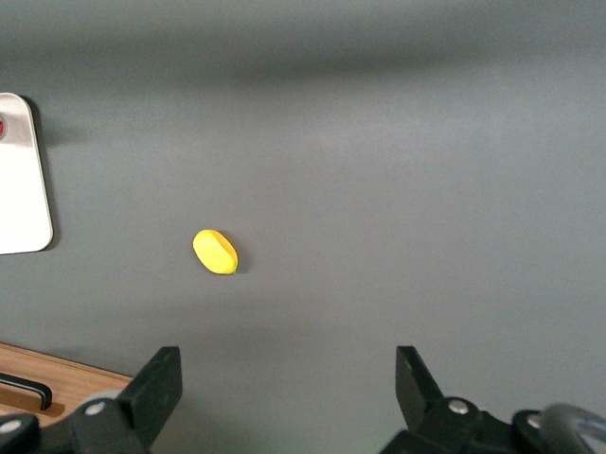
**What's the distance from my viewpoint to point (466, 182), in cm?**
58.4 cm

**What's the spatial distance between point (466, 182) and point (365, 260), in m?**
0.199 m

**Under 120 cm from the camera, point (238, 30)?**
yes

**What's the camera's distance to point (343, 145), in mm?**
581 mm

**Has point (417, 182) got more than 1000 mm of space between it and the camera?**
no

